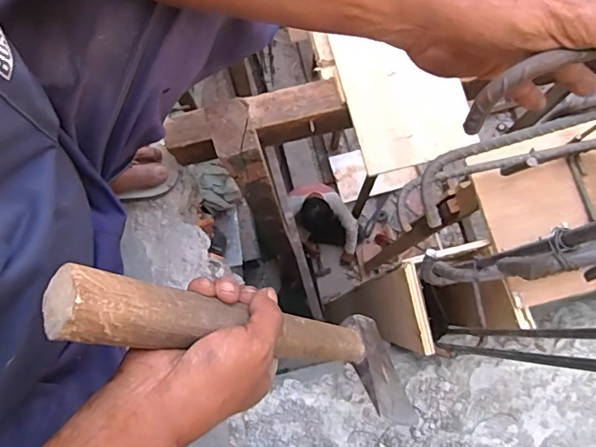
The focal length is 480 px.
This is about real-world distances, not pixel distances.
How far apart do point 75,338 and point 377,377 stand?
0.278m

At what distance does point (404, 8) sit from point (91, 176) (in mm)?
285

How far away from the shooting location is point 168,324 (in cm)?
28.7

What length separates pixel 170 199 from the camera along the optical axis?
674mm

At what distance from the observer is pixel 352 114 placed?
630 millimetres

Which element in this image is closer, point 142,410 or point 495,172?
point 142,410

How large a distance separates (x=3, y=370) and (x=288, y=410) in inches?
16.88

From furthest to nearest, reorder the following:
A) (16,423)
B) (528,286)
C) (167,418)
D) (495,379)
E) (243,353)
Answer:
1. (495,379)
2. (528,286)
3. (16,423)
4. (243,353)
5. (167,418)

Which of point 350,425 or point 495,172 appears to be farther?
point 350,425

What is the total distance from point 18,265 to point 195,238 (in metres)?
0.383

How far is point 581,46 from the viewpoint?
9.94 inches

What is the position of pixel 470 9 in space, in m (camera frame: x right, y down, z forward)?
(0.092, -0.114, 0.258)

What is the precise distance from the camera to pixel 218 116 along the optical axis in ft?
1.746

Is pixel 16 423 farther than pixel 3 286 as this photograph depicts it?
Yes

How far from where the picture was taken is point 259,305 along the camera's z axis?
342 millimetres

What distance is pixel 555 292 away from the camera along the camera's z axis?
55.2 centimetres

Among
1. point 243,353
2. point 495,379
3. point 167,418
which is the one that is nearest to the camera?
point 167,418

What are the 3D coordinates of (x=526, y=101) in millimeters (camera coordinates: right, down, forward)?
(174, -93, 368)

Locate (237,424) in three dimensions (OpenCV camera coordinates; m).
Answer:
(-0.077, 0.258, 0.619)

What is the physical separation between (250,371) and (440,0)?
238mm

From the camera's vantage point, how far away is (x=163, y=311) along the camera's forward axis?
28.7cm

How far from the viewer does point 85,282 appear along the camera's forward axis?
25.8 centimetres

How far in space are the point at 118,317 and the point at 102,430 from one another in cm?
6.4
